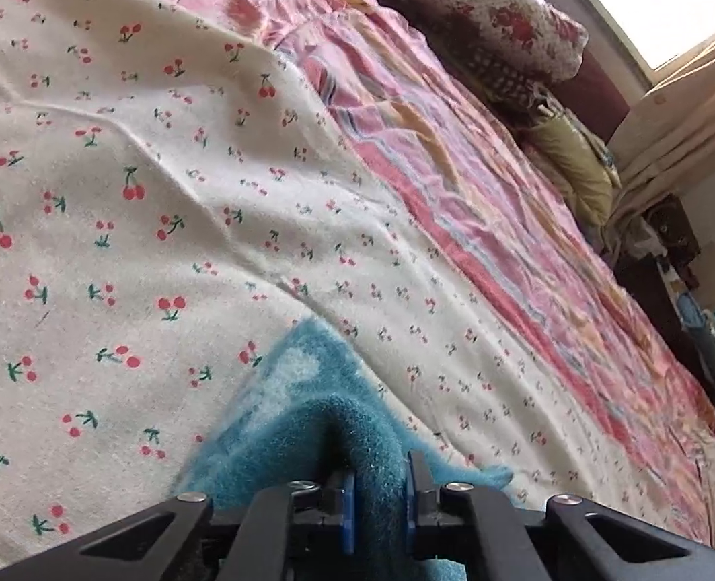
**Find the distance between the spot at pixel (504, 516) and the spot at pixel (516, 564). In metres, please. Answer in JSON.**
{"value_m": 0.019}

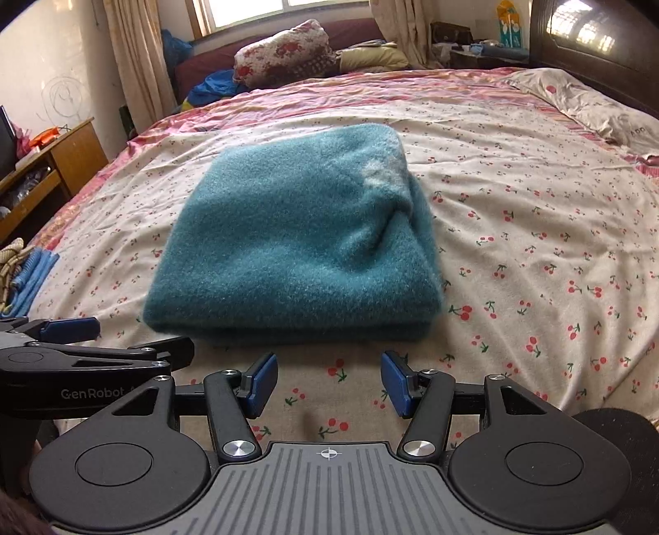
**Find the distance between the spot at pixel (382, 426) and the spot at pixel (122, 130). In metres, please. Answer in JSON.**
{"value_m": 2.810}

